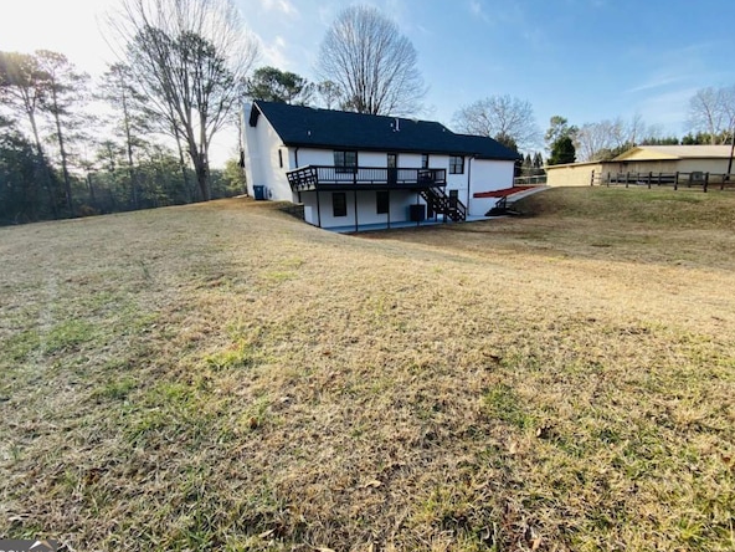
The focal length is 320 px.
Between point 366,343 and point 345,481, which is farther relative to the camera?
point 366,343

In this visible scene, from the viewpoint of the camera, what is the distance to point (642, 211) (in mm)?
17923

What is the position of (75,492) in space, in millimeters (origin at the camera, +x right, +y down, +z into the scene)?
(-1610, 1190, 1752)

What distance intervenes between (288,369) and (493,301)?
2.87 metres

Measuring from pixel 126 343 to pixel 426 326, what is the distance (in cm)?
307

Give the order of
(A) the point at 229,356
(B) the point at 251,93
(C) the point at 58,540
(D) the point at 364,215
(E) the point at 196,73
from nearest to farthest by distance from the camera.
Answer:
1. (C) the point at 58,540
2. (A) the point at 229,356
3. (D) the point at 364,215
4. (E) the point at 196,73
5. (B) the point at 251,93

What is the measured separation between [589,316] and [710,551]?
2706 mm

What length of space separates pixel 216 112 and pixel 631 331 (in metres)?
29.2

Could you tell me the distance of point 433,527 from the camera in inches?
65.8

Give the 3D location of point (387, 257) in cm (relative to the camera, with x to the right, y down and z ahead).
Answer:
(44, -40, 684)

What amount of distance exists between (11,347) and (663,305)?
26.4ft

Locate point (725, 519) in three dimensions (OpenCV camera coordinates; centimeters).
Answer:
(189, 128, 171)

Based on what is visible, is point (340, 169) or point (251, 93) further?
point (251, 93)

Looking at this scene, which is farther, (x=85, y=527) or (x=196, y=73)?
(x=196, y=73)

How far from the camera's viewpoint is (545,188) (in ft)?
95.5

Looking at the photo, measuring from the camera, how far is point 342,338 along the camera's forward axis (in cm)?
331

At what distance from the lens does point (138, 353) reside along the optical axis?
295cm

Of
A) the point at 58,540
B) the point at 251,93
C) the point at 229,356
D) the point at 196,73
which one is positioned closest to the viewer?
the point at 58,540

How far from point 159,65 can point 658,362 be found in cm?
2895

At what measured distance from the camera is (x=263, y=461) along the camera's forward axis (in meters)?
1.99

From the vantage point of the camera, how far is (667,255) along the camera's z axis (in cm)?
945

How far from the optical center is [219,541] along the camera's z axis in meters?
1.58

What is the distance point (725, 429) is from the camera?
2.26m
